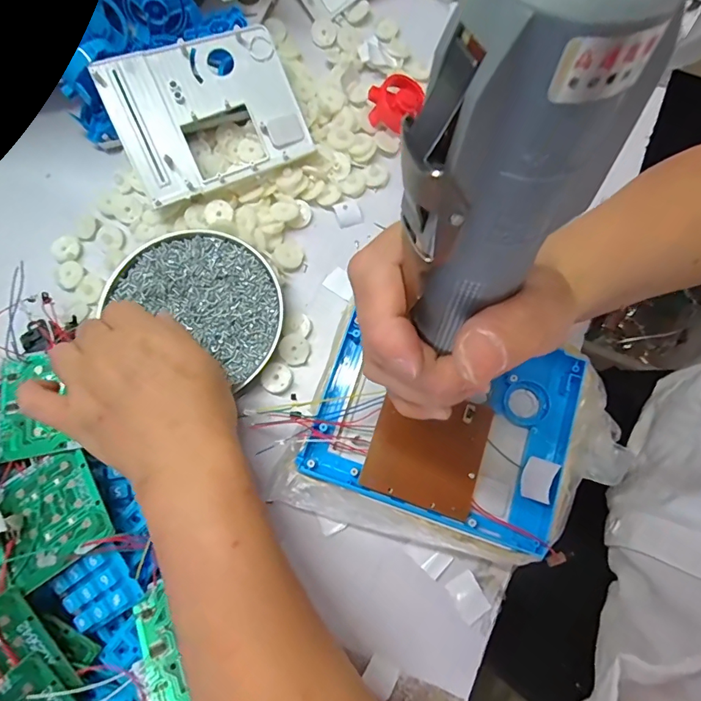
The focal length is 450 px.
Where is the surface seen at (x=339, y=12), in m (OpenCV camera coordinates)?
(-0.011, -0.325, 0.429)

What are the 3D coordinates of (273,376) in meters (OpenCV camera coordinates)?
(-0.059, 0.020, 0.341)

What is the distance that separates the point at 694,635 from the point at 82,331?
37.5 cm

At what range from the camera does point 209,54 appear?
1.182ft

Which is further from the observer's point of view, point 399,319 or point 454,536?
point 454,536

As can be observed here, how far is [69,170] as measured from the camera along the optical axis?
1.302 ft

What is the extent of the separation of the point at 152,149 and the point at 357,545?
0.343 metres

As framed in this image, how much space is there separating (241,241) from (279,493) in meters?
0.192

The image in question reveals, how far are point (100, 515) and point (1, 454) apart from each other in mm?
83

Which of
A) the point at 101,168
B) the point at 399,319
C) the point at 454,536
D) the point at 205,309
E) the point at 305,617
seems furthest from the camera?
the point at 101,168

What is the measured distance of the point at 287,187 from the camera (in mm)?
372

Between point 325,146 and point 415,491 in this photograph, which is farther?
point 325,146

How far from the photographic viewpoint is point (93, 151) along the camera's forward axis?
1.297ft

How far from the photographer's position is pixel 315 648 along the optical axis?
206 millimetres

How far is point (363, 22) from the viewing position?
0.430m

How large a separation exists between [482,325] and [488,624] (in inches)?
10.28

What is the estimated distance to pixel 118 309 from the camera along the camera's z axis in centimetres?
28.1

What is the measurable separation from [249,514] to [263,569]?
1.03 inches

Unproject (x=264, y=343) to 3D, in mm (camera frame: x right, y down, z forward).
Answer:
(-67, -5, 345)

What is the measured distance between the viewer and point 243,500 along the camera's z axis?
0.733 ft

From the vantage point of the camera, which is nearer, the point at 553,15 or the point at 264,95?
the point at 553,15

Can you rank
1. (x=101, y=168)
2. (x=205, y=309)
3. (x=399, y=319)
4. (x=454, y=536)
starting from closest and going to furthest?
1. (x=399, y=319)
2. (x=454, y=536)
3. (x=205, y=309)
4. (x=101, y=168)

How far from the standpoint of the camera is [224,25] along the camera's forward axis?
0.396m
